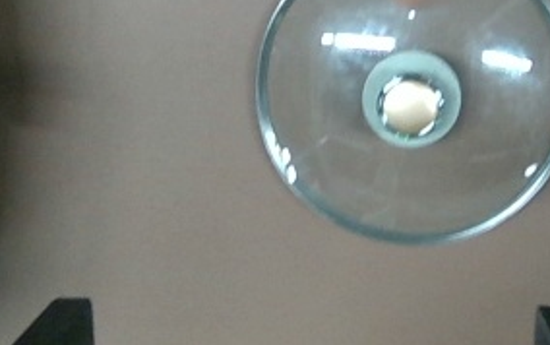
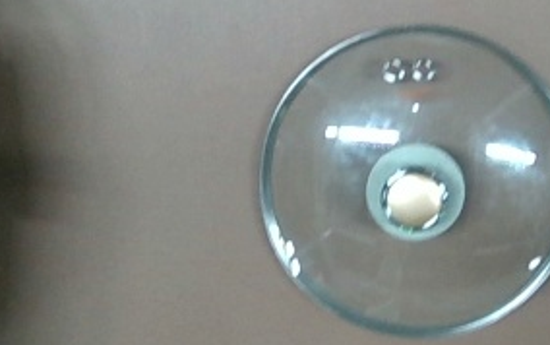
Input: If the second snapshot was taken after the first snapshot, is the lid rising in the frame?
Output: no
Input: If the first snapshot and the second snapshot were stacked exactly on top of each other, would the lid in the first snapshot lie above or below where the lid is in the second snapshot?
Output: above
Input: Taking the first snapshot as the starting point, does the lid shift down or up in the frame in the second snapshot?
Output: down
